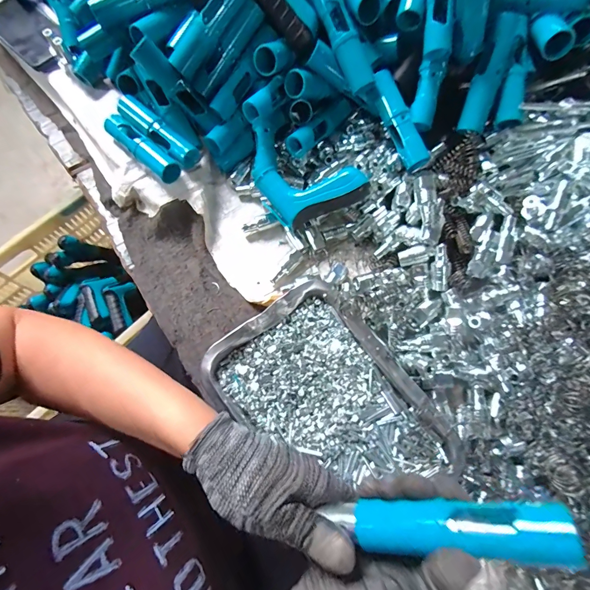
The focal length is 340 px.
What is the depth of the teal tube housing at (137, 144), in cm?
44.3
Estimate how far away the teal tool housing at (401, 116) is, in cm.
41.7
